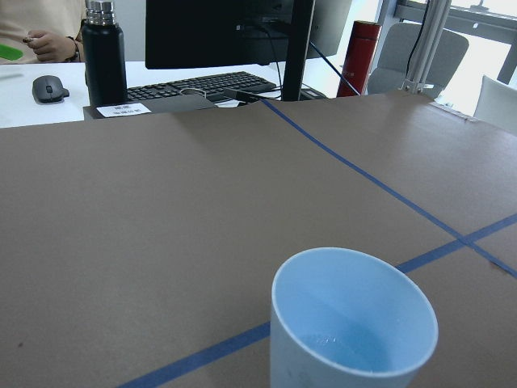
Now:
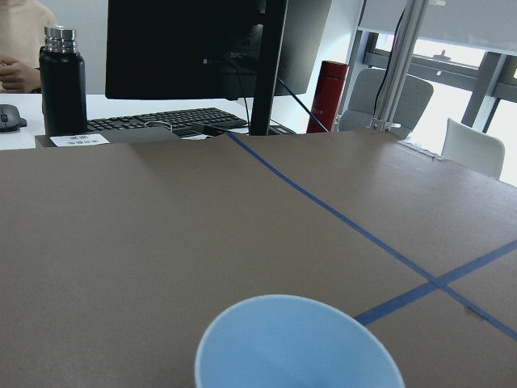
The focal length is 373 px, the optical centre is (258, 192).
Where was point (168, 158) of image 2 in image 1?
[209, 126]
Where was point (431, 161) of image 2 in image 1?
[464, 123]
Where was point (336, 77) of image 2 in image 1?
[368, 37]
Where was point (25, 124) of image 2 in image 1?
[68, 94]
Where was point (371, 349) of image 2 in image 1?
[407, 291]
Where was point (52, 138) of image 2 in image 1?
[98, 109]
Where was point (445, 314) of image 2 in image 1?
[471, 268]
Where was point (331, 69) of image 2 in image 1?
[363, 29]
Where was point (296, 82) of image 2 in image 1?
[326, 43]
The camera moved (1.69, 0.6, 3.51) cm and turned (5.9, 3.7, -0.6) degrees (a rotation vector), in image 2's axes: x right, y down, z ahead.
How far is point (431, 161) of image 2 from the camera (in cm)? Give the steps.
Match in image 1: (464, 123)
Lens distortion: small
Corrected for the turn = (464, 123) rotated by (-5.9, -3.7, 0.6) degrees = (432, 166)
Disparity in y = 166 - 161 = 5 px, too small to triangulate
Estimated depth: about 68.9 cm
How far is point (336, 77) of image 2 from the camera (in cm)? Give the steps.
Match in image 1: (368, 37)
Lens distortion: small
Corrected for the turn = (368, 37) rotated by (-5.9, -3.7, 0.6) degrees = (340, 83)
Disparity in y = 83 - 77 = 6 px, too small to triangulate
Estimated depth: about 82.0 cm
